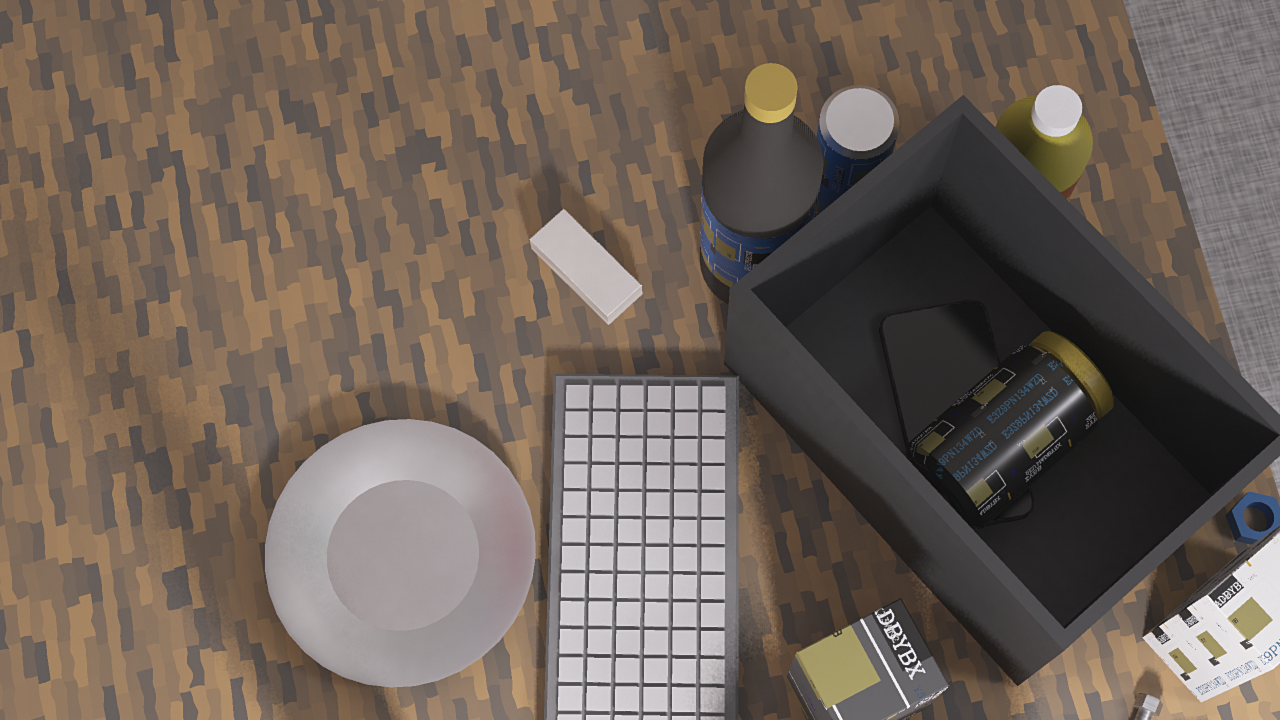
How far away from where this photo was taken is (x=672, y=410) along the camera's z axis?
138.6 cm

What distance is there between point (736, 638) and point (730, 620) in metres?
0.013

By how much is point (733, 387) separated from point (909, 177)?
0.195 metres

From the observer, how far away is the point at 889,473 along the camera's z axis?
4.048ft

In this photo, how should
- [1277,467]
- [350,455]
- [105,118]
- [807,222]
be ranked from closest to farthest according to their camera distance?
[807,222]
[350,455]
[105,118]
[1277,467]

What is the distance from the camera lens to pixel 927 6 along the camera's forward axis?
1485 millimetres

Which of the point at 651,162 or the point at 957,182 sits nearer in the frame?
the point at 957,182

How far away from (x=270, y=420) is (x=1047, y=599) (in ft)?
1.818

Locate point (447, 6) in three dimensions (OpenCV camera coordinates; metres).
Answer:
(-0.144, -0.265, 1.492)

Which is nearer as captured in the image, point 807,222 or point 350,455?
point 807,222

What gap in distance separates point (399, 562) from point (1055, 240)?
493 mm

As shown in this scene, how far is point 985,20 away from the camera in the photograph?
1.481 metres

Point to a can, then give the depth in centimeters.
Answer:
(853, 138), 131.2 centimeters

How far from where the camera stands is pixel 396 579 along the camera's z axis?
4.482 feet

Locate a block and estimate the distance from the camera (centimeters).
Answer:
(586,266), 140.9 centimeters

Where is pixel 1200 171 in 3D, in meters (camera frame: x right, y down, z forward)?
(0.607, -0.204, 2.153)

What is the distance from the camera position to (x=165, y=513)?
138.6 cm

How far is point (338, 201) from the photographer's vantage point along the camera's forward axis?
1450mm

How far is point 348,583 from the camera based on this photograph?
136.6cm
